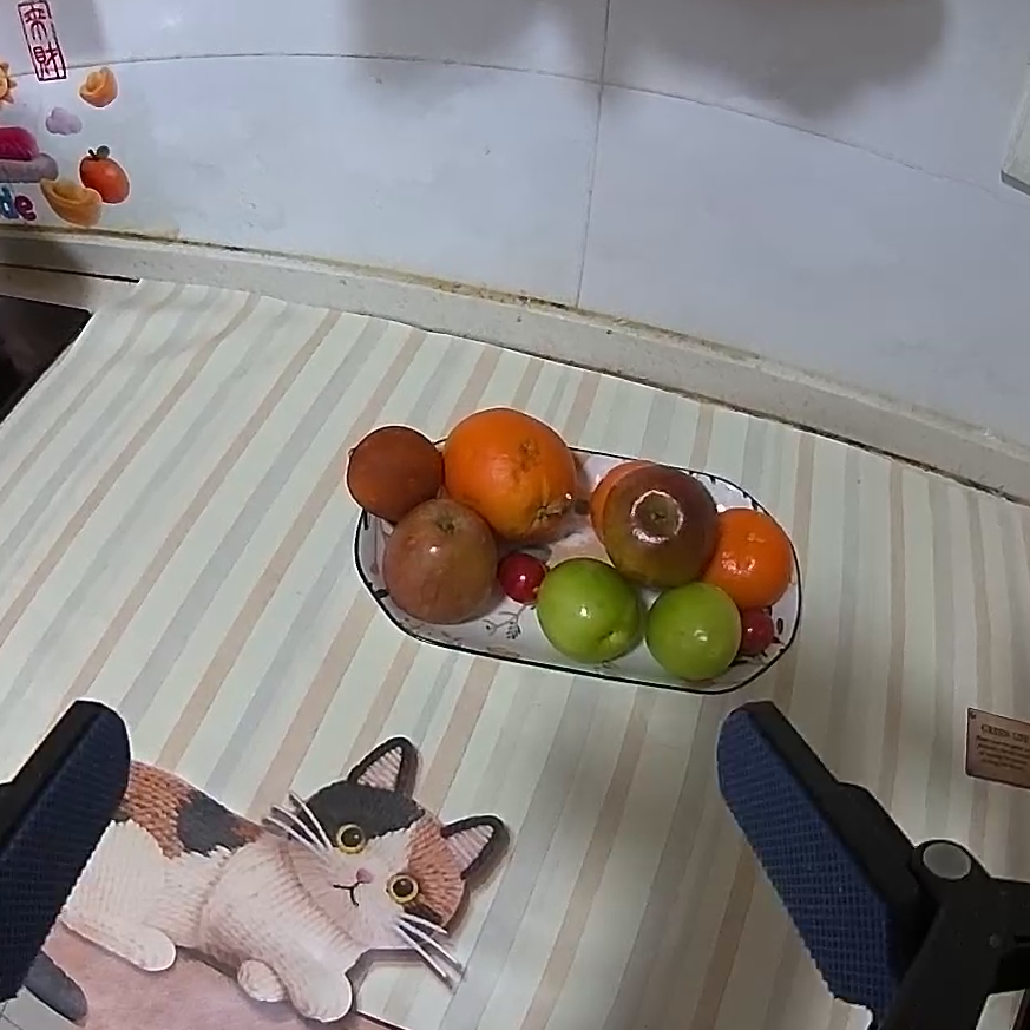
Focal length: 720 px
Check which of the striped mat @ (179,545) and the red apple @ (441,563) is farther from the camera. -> The striped mat.
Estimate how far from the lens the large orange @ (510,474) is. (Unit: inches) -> About 15.6 inches.
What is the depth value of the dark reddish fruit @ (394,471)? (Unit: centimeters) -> About 40.6 centimeters.
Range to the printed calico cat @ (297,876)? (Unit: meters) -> About 0.335 meters.
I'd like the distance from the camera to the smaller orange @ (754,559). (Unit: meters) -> About 0.376 meters.
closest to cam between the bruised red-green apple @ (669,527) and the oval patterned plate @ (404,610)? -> The bruised red-green apple.
